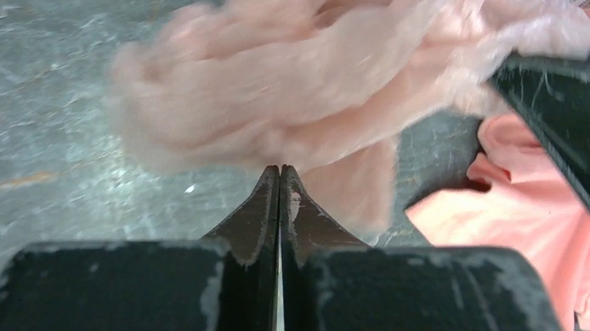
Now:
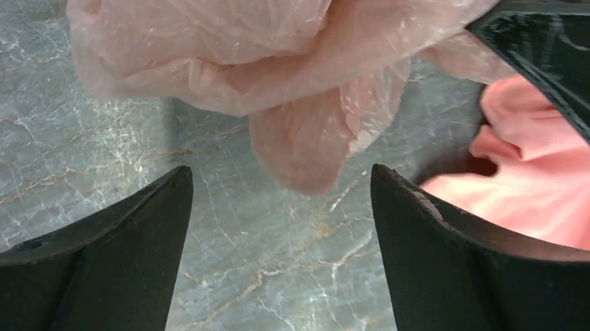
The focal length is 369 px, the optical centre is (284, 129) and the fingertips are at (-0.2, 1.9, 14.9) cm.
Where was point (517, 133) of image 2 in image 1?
[507, 160]
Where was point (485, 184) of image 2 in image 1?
[479, 200]
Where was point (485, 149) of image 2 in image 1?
[479, 173]
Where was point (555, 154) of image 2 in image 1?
[537, 182]
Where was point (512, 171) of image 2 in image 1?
[502, 190]
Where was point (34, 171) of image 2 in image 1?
[107, 143]
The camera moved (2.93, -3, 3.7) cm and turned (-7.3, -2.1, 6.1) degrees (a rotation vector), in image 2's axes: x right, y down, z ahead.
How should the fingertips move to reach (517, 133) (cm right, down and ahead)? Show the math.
Same point in image 1: (507, 160)
Lens distortion: small
With the camera's turn undone = (507, 160) rotated by (7.3, 2.1, -6.1) degrees = (526, 88)
Shift in y = 88 - 133 = -45 px
Pixels from centre = 88 - 129 = -41 px
Depth = (focal length · move down - pixels from centre · move ahead) / shift = (369 · (-3) - (-41) · 3.7) / (-45) = (-1107 - (-151.7)) / (-45) = -955.3 / (-45) = 21.2 cm
Right of the camera ≈ 13.5 cm
Down from the camera ≈ 0.2 cm
Offset = (right, down, depth) - fingertips = (13.5, 0.2, 21.2) - (-0.2, 1.9, 14.9) = (13.7, -1.7, 6.3) cm
Would closing now pinch that exact spot? no
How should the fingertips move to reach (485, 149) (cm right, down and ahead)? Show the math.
Same point in image 1: (479, 173)
Lens distortion: small
With the camera's turn undone = (479, 173) rotated by (7.3, 2.1, -6.1) degrees = (497, 104)
Shift in y = 104 - 149 = -45 px
Pixels from centre = 104 - 129 = -25 px
Depth = (focal length · move down - pixels from centre · move ahead) / shift = (369 · (-3) - (-25) · 3.7) / (-45) = (-1107 - (-92.5)) / (-45) = -1014.5 / (-45) = 22.5 cm
Right of the camera ≈ 12.4 cm
Down from the camera ≈ 1.3 cm
Offset = (right, down, depth) - fingertips = (12.4, 1.3, 22.5) - (-0.2, 1.9, 14.9) = (12.6, -0.6, 7.6) cm
Would closing now pinch that exact spot? no
